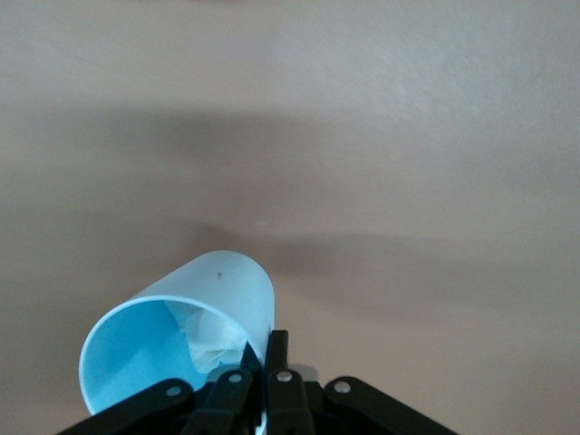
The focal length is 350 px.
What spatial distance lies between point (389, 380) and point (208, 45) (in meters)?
0.289

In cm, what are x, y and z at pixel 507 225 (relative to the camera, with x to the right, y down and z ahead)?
(15.2, 0.4, 24.6)

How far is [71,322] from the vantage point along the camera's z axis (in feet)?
0.957

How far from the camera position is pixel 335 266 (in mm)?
262

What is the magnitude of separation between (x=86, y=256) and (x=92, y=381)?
0.156 m

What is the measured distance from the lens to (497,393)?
0.960ft

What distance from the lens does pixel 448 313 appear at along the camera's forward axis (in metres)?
0.270

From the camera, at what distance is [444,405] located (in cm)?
30.0

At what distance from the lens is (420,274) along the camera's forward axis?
0.261 m

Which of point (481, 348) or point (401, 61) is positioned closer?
point (401, 61)

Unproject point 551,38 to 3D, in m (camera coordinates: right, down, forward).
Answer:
(0.155, -0.108, 0.208)

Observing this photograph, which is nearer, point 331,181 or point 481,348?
point 331,181

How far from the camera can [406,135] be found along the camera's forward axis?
23.0cm

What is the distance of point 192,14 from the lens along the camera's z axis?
214 mm

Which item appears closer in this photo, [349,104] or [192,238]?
[349,104]

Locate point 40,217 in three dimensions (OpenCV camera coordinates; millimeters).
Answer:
(-190, -1, 263)

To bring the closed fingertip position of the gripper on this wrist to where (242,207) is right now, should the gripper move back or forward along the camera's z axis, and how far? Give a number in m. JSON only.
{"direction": "forward", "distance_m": 0.088}

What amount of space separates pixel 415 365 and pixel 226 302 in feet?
0.701

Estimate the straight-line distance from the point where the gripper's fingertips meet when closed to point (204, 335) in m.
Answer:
0.059

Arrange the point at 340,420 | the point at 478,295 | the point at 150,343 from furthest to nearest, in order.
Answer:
the point at 478,295 > the point at 150,343 > the point at 340,420

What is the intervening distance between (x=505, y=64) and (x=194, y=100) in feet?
0.645

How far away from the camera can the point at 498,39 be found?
209 millimetres

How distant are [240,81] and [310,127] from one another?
5.4cm

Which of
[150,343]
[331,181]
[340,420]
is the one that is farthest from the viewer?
[331,181]

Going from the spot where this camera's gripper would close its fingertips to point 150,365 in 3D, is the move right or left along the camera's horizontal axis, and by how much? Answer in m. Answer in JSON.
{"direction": "left", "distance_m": 0.061}

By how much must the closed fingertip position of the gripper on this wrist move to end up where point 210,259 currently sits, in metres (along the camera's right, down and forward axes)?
(-0.034, -0.037, 0.029)

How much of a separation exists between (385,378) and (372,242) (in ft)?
0.410
